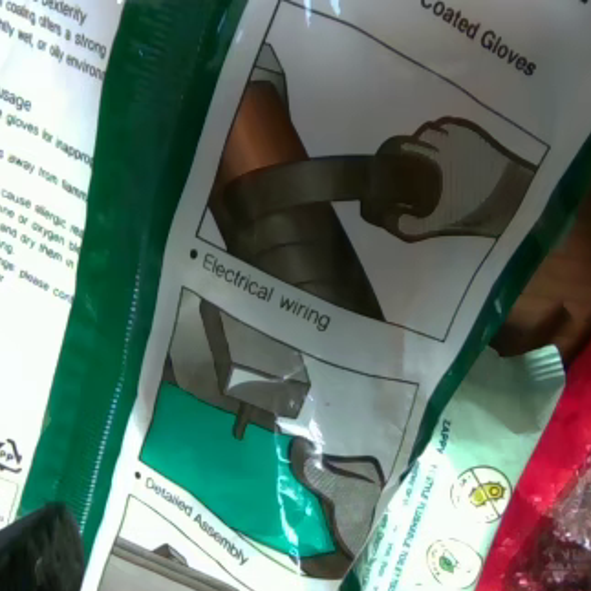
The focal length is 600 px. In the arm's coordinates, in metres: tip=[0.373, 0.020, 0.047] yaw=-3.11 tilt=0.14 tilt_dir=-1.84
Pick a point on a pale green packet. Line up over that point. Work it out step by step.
Pale green packet: at (419, 566)
Where the gripper would land: (363, 498)
Gap right in the image ≈ 0.013 m
Gap up in the image ≈ -0.028 m
Image right, in the arm's axes = (cos(yaw), sin(yaw)) = (cos(-3.11), sin(-3.11)) = (-1.000, -0.032)
Image up, in the arm's axes = (-sin(yaw), cos(yaw)) = (0.032, -1.000)
Move = gap right * image right + gap up * image up = 0.013 * (-1.000, -0.032) + (-0.028) * (0.032, -1.000) = (-0.014, 0.028) m
New position = tip + move = (0.373, 0.020) + (-0.014, 0.028) = (0.359, 0.048) m
Length of the move = sqrt((-0.014)^2 + 0.028^2) = 0.031 m
Already lined up (within 0.02 m)? 0.031 >= 0.02, so no
